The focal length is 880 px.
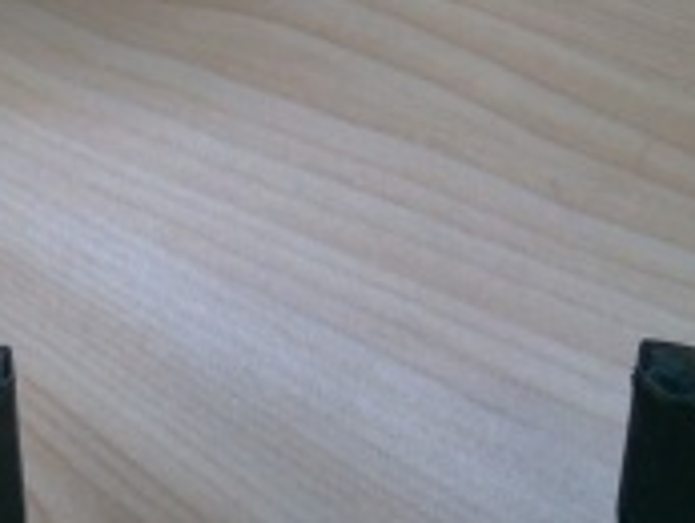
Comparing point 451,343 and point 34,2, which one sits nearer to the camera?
point 451,343

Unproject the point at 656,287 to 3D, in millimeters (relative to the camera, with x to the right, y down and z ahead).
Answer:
(53, 5, 158)

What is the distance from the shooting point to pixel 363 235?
16.0cm

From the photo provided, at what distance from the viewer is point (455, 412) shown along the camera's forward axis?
0.141 m

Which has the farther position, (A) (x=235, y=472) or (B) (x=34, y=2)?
(B) (x=34, y=2)

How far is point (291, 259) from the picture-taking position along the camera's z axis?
156 millimetres

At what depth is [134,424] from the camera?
0.135 meters

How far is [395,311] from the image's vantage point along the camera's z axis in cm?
15.1

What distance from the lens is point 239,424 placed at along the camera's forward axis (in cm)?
13.7

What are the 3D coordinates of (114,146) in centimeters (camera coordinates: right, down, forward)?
(-4.6, -2.2, 16.9)

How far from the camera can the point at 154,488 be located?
12.9 cm

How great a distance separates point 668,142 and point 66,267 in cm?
11.7

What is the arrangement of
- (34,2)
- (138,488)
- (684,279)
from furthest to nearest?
1. (34,2)
2. (684,279)
3. (138,488)

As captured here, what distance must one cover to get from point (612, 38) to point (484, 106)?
0.035 meters

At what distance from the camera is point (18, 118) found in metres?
0.172

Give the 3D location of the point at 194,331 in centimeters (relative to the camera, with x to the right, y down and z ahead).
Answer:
(-2.6, 1.2, 14.6)

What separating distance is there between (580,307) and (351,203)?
44 mm

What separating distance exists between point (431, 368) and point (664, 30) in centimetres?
9.9

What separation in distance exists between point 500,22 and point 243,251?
81 millimetres

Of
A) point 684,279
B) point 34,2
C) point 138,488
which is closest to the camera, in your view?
point 138,488

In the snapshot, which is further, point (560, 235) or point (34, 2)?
point (34, 2)

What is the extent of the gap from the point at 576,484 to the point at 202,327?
2.54 inches

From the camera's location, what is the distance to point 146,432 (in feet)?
0.442
